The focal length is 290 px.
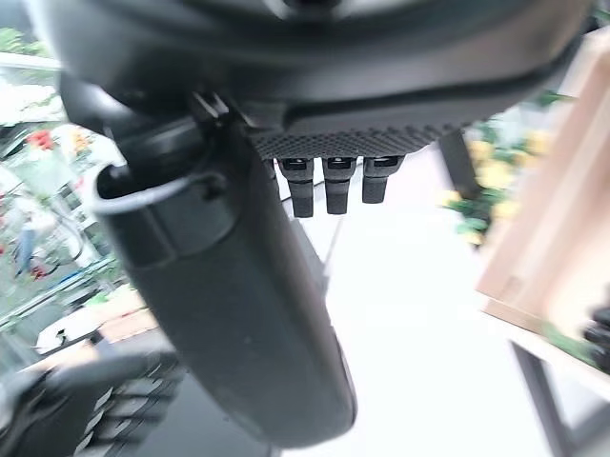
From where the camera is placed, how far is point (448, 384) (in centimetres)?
70.2

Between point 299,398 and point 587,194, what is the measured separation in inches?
16.67

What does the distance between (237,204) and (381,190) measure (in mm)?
114

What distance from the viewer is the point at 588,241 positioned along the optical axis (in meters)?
0.316

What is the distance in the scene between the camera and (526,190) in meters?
0.352

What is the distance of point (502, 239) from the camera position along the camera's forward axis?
364 millimetres

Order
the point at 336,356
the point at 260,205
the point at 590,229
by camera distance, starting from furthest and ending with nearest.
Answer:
the point at 590,229 > the point at 336,356 > the point at 260,205

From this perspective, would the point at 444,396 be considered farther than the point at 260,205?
Yes

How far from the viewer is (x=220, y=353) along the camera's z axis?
7.5cm

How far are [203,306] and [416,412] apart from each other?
803 millimetres

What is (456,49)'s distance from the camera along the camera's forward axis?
0.040m

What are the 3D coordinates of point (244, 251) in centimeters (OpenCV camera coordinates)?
(-1.3, 0.3, 6.1)

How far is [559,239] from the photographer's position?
1.112 ft

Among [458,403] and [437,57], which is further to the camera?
[458,403]

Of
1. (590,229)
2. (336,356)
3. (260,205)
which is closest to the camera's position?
(260,205)

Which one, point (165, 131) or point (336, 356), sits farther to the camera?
point (336, 356)

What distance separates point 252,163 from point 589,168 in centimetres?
44.9

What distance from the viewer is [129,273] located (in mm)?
61

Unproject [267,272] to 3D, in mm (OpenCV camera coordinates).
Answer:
(-8, 8, 66)

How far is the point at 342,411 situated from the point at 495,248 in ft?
1.173

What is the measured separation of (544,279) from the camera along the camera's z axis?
1.105 ft

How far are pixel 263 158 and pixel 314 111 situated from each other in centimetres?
3.0

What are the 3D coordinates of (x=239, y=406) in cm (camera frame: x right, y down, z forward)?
(-2.0, 5.3, 8.8)
